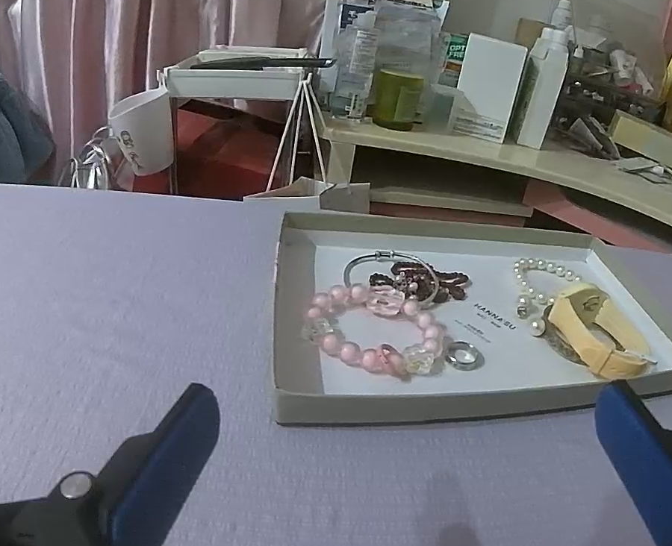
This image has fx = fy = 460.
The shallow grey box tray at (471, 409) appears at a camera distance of 23.0 centimeters.
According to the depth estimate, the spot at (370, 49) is 66.7 centimeters from the camera.
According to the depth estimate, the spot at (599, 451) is 21.9 centimeters from the camera.
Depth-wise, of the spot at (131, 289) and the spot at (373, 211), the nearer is the spot at (131, 289).
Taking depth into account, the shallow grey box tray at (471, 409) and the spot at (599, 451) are 8.4 centimeters apart.
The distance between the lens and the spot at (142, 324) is 28.0 centimeters.
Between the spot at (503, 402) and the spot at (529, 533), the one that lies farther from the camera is the spot at (503, 402).
